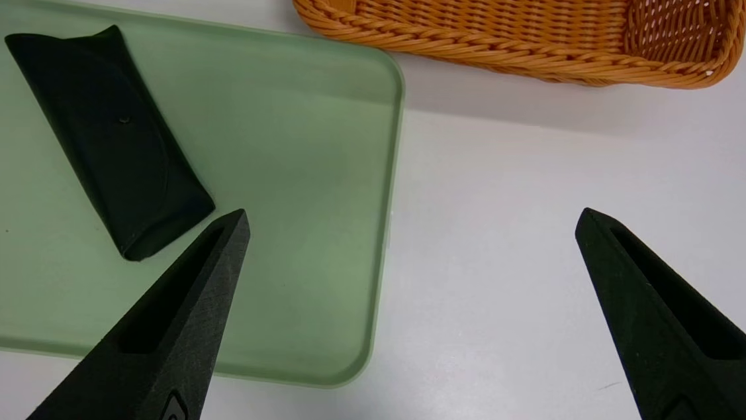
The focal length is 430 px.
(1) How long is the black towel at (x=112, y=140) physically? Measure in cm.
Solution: ~16.7 cm
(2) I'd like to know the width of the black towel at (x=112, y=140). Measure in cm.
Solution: ~7.2 cm
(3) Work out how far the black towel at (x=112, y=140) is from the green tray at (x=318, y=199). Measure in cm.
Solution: ~15.3 cm
